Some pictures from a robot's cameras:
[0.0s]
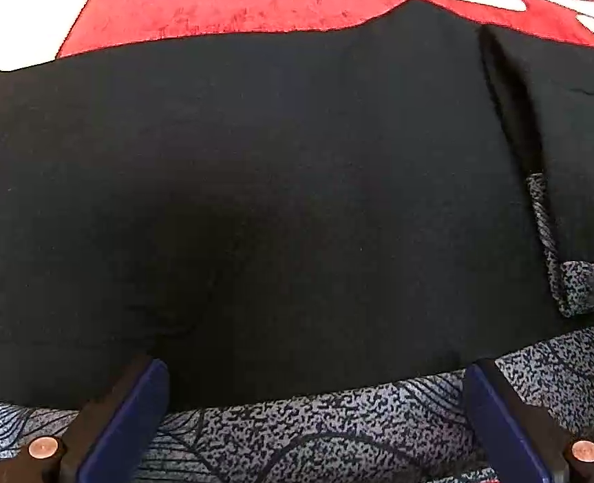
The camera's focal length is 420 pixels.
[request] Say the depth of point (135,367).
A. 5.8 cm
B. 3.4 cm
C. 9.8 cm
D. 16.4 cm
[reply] C
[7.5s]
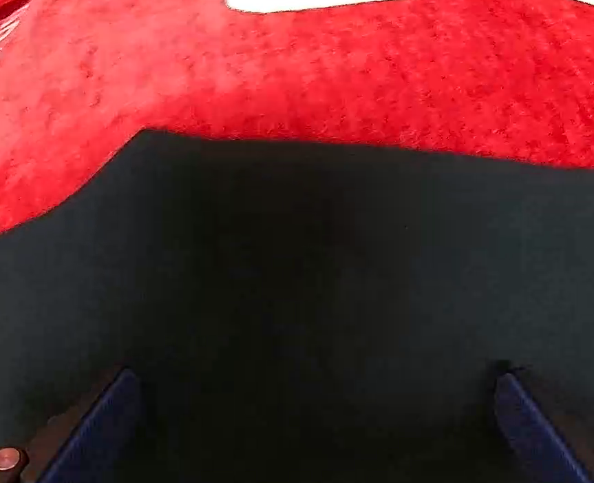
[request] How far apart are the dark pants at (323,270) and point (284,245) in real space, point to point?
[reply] 1.2 cm.
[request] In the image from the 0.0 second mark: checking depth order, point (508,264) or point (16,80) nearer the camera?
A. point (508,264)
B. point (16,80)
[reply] A
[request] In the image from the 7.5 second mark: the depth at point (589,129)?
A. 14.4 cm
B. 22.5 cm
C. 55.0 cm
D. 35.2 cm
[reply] A
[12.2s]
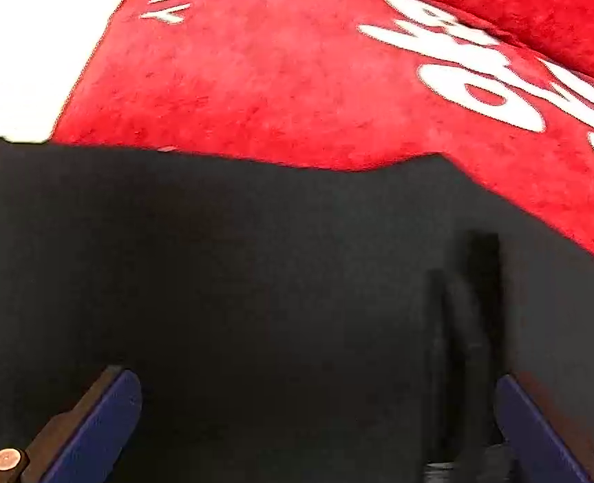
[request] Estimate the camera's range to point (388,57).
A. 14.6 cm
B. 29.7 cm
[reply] B
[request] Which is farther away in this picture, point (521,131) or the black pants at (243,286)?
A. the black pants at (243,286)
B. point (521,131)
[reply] B
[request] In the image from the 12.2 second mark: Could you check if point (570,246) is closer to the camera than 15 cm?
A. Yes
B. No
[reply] B
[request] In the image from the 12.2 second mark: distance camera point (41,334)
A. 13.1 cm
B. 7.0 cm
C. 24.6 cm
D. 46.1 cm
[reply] A
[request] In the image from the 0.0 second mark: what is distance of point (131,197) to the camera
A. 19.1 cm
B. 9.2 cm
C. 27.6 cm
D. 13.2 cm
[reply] D
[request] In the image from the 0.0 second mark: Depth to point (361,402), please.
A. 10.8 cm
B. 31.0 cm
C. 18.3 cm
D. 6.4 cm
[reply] A
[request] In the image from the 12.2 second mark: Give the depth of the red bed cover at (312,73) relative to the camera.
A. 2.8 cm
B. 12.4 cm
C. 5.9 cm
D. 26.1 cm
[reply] D
